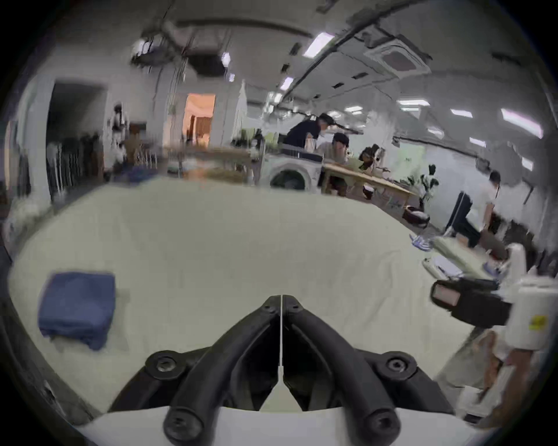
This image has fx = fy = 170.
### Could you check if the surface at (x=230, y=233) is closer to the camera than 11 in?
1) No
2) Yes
1

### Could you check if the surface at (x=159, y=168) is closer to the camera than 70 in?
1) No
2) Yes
1

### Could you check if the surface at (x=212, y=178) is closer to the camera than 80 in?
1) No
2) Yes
2

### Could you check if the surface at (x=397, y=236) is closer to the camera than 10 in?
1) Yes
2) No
2

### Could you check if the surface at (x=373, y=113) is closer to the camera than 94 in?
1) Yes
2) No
2

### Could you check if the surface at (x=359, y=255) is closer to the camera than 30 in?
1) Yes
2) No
1

